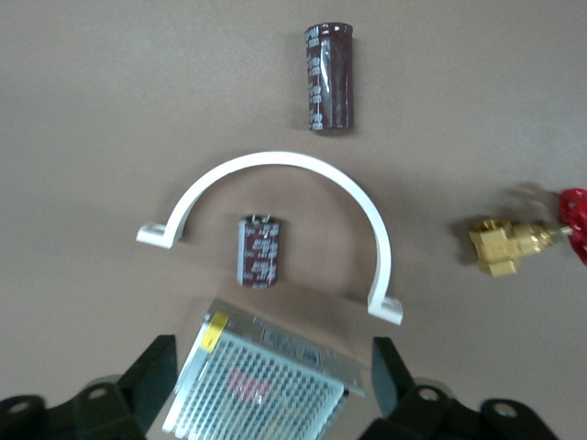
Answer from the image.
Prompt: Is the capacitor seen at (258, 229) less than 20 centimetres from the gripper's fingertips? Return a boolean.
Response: true

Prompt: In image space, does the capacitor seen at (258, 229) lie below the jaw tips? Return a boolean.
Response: false

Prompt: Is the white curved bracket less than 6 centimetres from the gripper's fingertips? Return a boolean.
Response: false

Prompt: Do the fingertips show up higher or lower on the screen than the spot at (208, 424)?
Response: higher

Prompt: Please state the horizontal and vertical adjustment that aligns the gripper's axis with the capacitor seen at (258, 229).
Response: 1.6 centimetres to the left and 5.1 centimetres up

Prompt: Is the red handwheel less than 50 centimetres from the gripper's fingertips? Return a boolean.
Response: true

